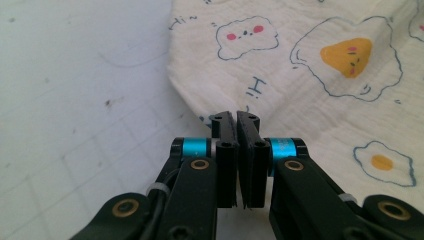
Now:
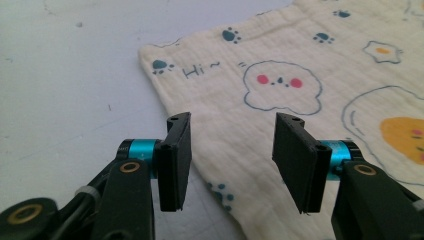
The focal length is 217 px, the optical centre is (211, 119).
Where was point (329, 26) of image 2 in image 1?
out of view
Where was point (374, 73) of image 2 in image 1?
[315, 12]
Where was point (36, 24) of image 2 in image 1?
out of view
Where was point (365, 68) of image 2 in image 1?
[307, 9]
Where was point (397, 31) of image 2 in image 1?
out of view
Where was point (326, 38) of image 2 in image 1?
out of view
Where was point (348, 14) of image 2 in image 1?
out of view
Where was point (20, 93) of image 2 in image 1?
out of view
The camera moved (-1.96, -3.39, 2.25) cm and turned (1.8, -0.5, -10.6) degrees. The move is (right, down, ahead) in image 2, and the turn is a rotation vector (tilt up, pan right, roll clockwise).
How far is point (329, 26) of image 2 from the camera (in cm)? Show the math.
In image 1: out of view, so can't triangulate
Depth by eye ≈ 20.3 cm
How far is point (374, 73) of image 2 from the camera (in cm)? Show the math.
In image 1: (315, 12)
Lens distortion: small
Corrected for the turn = (315, 12) rotated by (-1.8, 0.5, 10.6) degrees = (333, 41)
Shift in x = 333 - 374 = -41 px
Pixels from centre = 333 - 211 = 122 px
Depth = (focal length × move right - pixels from centre × move ahead) / shift = (217 × (-1.96) - 122 × 2.25) / (-41) = (-425.32 - 274.5) / (-41) = -699.82 / (-41) = 17.1 cm
